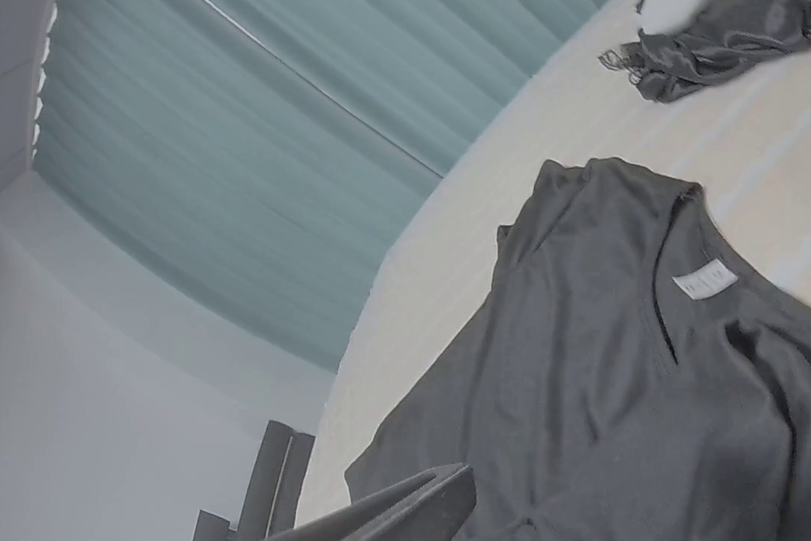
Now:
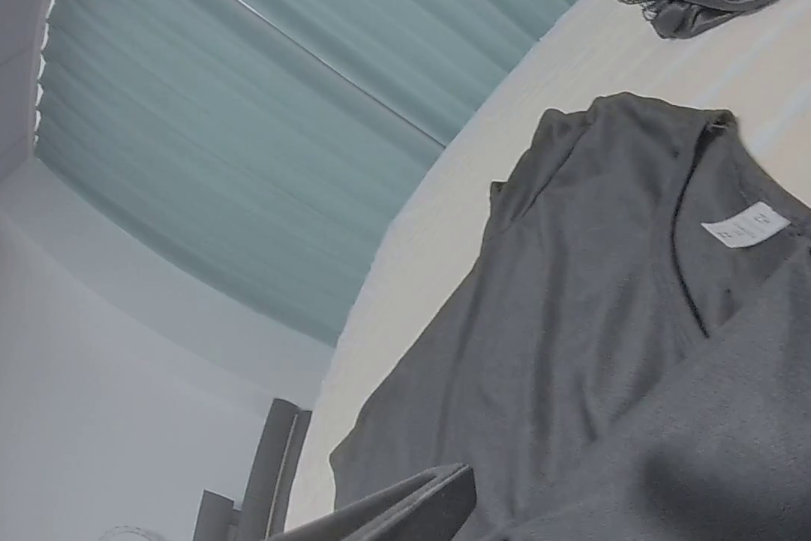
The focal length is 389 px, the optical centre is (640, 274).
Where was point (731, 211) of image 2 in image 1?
[695, 266]
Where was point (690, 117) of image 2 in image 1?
[667, 185]
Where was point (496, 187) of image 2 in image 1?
[503, 231]
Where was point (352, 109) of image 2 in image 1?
[351, 139]
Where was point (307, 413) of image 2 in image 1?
[305, 435]
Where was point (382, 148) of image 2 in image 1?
[380, 177]
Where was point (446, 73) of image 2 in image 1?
[442, 106]
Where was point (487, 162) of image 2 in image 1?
[489, 201]
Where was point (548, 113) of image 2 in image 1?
[547, 164]
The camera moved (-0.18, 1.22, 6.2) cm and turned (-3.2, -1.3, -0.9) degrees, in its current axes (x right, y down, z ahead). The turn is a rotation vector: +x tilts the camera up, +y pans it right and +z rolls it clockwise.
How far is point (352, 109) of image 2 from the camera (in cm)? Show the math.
Match in image 1: (351, 139)
Lens distortion: too large to triangulate
Depth by eye ≈ 131.8 cm
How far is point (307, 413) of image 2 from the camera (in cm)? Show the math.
Match in image 1: (305, 435)
Lens distortion: too large to triangulate
Depth by eye ≈ 175.3 cm
